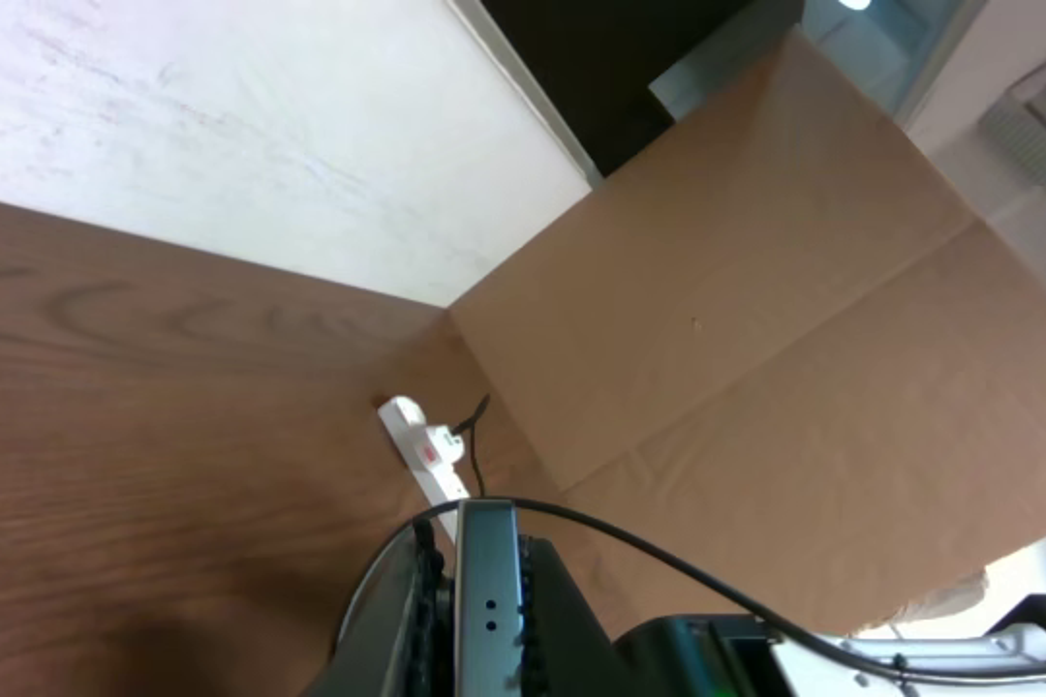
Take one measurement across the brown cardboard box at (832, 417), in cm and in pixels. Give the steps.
Physical size ≈ 78.4 cm
Opposite edges: (629, 165), (961, 576)
Size in the image = √((961 - 629)² + (576 - 165)²) = 528 px
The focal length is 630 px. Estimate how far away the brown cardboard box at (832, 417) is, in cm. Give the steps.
Distance from the camera = focal length × physical size / size in the image = 630 × 78.4 / 528 = 93.5 cm
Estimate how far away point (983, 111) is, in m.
2.545
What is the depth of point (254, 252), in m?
0.729
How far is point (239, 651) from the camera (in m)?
0.423
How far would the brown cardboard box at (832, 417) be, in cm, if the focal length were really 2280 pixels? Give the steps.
Distance from the camera = focal length × physical size / size in the image = 2280 × 78.4 / 528 = 338.5 cm
